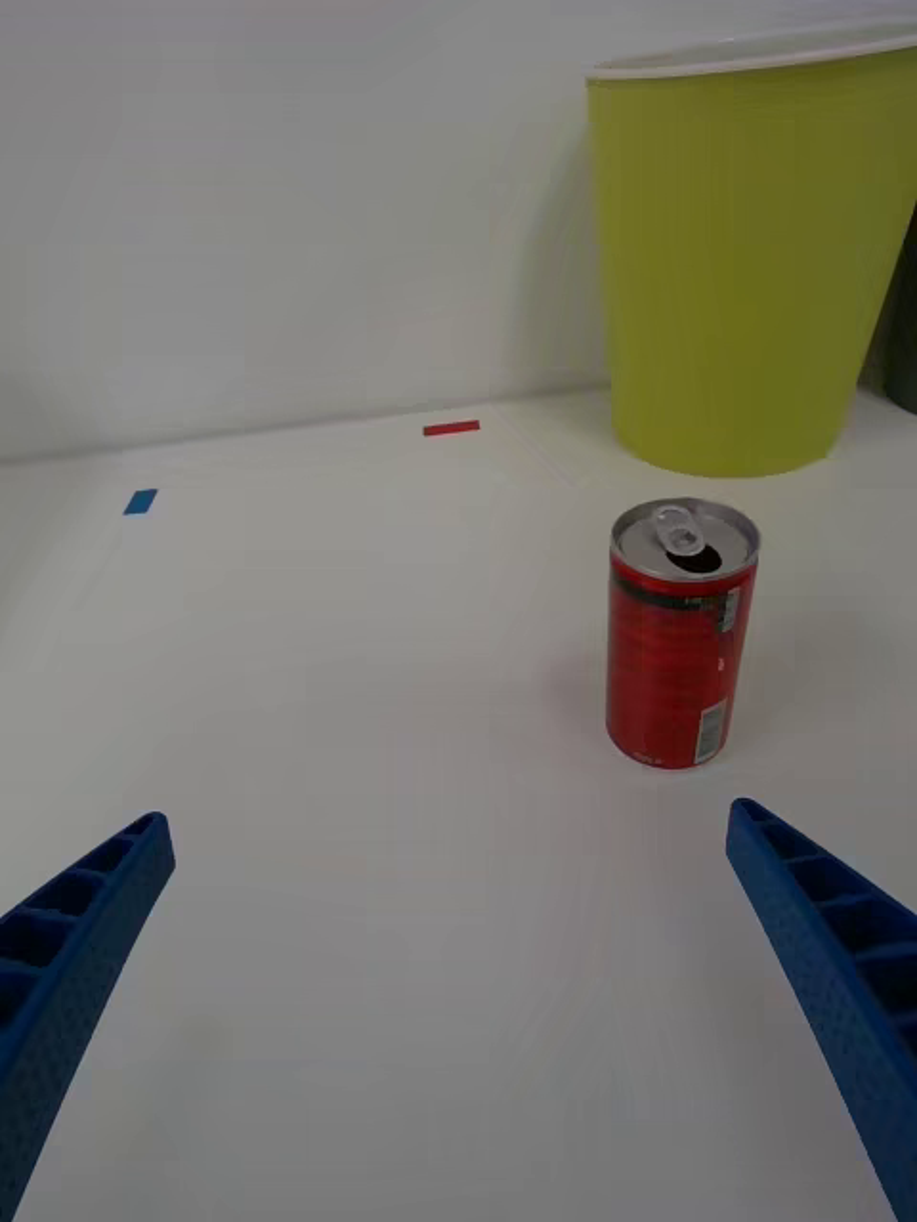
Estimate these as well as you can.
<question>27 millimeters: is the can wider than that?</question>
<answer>Yes.</answer>
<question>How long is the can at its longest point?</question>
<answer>Roughly 109 millimeters.</answer>
